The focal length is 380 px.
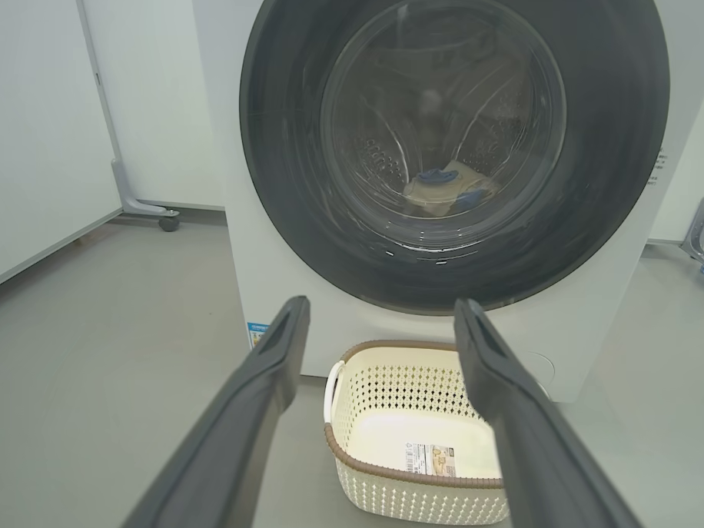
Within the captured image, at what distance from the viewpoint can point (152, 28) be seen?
3.243ft

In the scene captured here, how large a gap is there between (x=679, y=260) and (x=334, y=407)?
1273 millimetres

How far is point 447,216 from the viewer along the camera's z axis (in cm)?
54.7

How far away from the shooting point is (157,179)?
4.015 ft

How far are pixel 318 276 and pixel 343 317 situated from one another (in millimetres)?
86

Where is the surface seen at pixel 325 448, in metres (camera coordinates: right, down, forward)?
(-0.041, 0.293, 0.606)

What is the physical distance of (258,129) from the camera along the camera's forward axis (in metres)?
0.446

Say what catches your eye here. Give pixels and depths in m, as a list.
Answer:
- basket (412, 478): 0.416 m
- washing machine (603, 323): 0.537 m

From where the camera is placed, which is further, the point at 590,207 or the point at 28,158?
the point at 28,158

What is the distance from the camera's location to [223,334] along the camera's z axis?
0.850 meters

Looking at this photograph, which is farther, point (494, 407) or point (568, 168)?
point (568, 168)

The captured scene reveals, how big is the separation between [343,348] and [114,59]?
1.045 metres

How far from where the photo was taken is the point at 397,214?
550mm

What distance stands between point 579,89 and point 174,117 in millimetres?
1078

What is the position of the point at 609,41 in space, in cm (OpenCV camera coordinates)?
(26.1, -22.7, 34.8)

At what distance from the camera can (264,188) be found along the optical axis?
1.598 ft

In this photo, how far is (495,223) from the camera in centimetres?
50.5

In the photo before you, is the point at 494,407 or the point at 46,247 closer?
the point at 494,407
